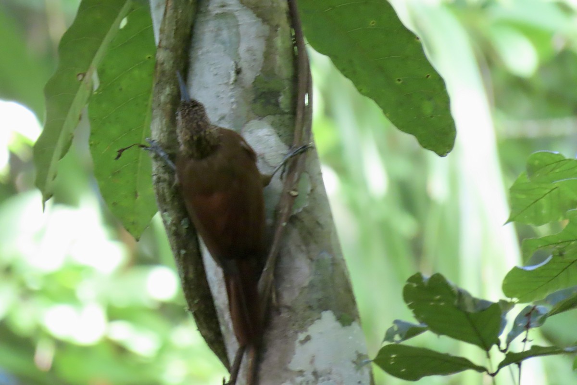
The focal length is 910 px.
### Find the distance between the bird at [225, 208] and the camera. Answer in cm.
~88.2 centimetres

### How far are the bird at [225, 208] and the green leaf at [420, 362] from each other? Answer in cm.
~23.9 centimetres

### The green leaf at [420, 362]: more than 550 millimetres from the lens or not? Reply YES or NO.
YES

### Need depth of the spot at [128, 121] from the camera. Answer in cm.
~113.7 centimetres

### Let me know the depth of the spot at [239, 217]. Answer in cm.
~87.1 centimetres

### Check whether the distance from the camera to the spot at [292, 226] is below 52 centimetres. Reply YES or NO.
NO

